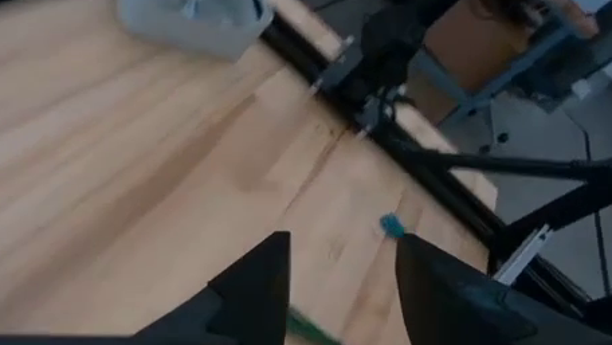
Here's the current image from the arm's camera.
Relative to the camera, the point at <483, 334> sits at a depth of 6.5 centimetres.
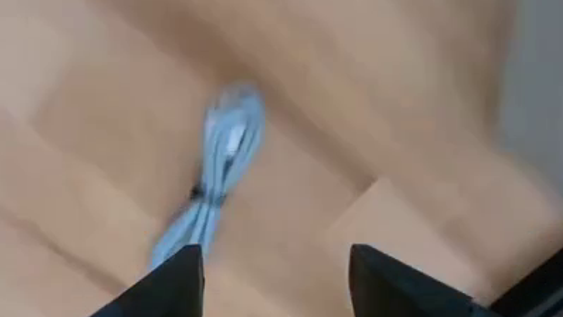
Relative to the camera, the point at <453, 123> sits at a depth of 24.0 centimetres.
